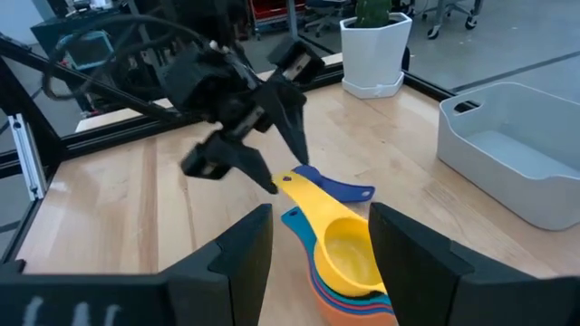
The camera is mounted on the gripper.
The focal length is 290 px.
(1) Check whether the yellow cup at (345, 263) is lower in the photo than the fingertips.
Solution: Yes
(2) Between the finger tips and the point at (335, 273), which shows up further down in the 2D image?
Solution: The point at (335, 273)
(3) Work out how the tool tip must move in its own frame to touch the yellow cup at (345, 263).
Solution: Right 35mm, down 111mm, forward 109mm
